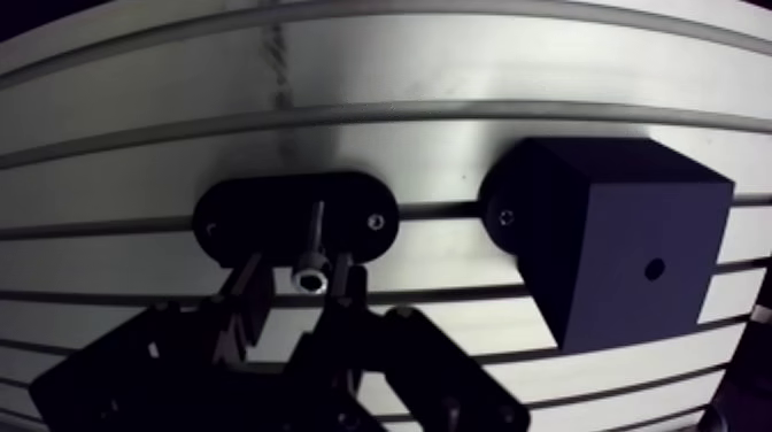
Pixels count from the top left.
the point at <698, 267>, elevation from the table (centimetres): 7.0
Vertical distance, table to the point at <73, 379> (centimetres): 13.4
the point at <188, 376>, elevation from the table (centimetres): 13.1
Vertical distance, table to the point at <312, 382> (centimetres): 13.0
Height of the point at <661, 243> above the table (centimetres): 7.0
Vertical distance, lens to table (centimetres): 20.2
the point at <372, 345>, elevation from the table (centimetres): 10.0
